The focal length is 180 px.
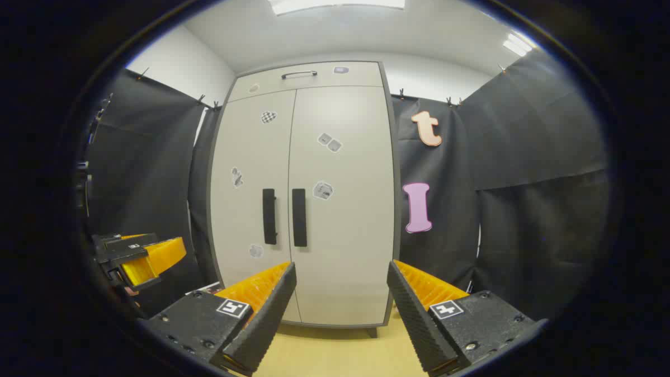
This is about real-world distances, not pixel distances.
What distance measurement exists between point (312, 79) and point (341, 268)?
643mm

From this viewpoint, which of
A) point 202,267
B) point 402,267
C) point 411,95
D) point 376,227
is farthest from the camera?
point 411,95

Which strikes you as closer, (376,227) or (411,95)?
(376,227)

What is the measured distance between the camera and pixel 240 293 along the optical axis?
8.4 cm

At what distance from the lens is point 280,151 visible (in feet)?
1.486

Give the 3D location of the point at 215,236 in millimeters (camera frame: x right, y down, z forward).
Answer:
(-372, 165, 447)

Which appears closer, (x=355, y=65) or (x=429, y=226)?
(x=355, y=65)

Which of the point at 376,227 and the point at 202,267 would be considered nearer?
the point at 376,227

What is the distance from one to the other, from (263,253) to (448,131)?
1.287 m

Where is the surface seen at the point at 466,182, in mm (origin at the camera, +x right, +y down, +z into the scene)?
(843, -53, 932)

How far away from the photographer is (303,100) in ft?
1.533

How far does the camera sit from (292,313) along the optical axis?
0.421m

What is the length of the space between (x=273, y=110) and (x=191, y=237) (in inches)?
42.33

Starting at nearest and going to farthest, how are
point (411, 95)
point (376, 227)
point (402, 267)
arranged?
point (402, 267) → point (376, 227) → point (411, 95)

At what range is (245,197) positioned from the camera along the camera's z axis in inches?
17.64

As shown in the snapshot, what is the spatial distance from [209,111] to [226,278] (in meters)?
1.269

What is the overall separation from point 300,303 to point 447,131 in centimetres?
132.7

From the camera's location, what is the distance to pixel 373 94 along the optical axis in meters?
0.452

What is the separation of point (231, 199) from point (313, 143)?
29.0cm

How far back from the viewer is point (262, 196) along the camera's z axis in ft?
1.356

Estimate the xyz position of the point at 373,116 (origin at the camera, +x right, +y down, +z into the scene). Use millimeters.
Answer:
(103, -224, 442)

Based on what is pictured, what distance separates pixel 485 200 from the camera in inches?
32.09

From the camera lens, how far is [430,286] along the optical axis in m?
0.089
